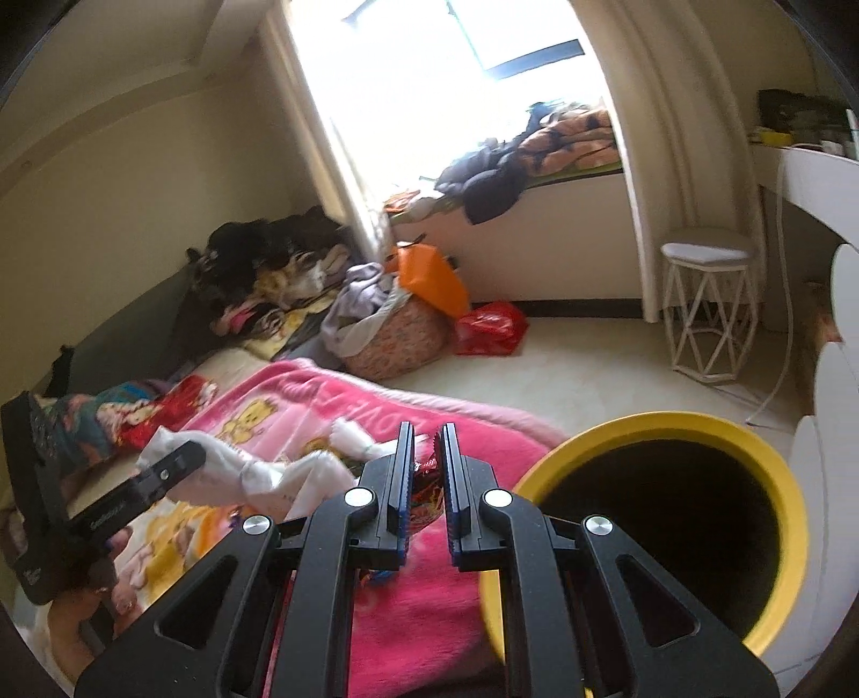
### Not the length, the width: how wide is the red bag @ (490,331)? Reply in plain English.
Close to 13.7 inches.

### Is it the yellow bin or the red bag @ (490,331) that's closer to the camera? Reply in plain English.
The yellow bin is the nearer one.

### Report the depth value at the pink blanket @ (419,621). Reply in plain English.
Looks like 8.0 inches.

